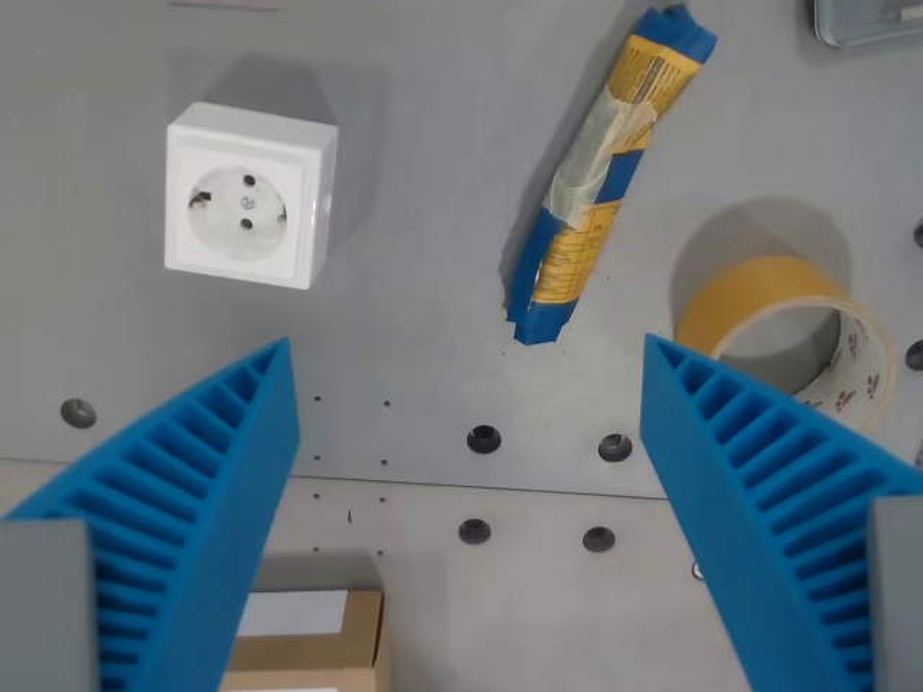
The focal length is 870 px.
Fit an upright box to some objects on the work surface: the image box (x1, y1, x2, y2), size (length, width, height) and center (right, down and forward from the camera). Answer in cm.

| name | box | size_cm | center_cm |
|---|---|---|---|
| white power socket | [164, 102, 337, 288] | [6.4, 6.1, 5.1] | [-8.9, -6.7, 38.0] |
| yellow tape roll | [676, 257, 896, 430] | [9.2, 6.1, 4.9] | [15.8, -0.5, 41.1] |

